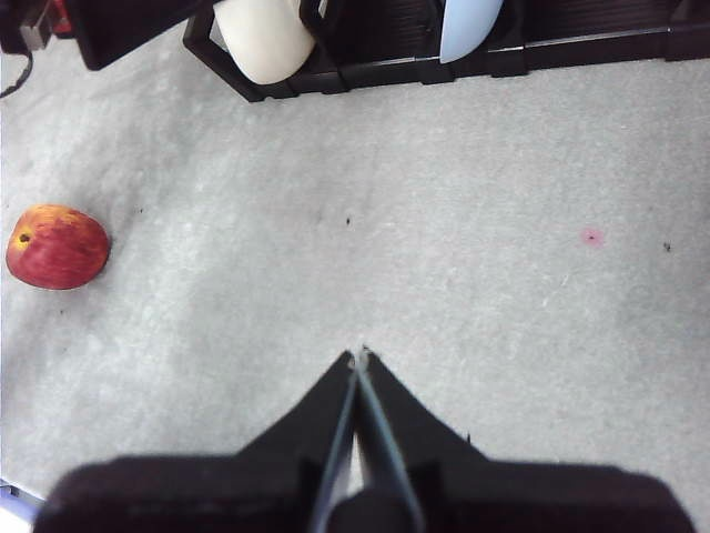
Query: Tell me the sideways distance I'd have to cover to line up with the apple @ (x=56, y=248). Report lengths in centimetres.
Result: Best guess: 25.0 centimetres left.
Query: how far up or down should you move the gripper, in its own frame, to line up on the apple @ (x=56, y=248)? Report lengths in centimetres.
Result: You'd move 6.3 centimetres down.
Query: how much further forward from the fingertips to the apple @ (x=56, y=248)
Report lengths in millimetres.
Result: Estimated 281 millimetres.
